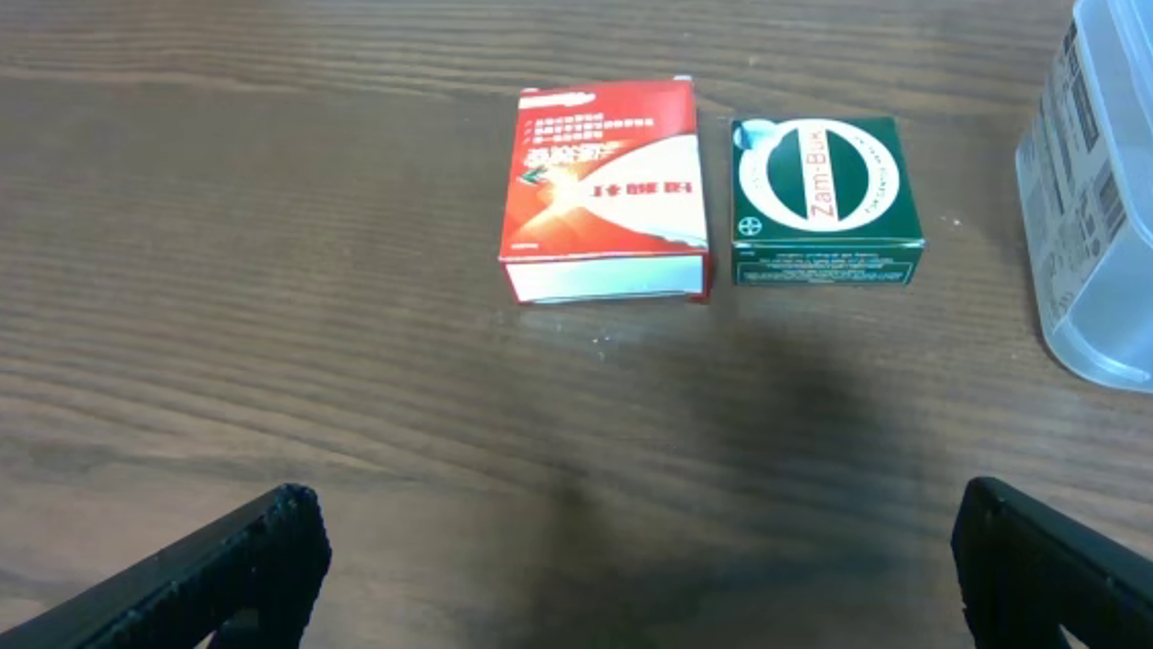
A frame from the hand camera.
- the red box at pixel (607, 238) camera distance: 22.7 cm.
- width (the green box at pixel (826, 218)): 6.0 cm.
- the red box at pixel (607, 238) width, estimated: 7.0 cm.
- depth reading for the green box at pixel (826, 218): 22.6 cm.
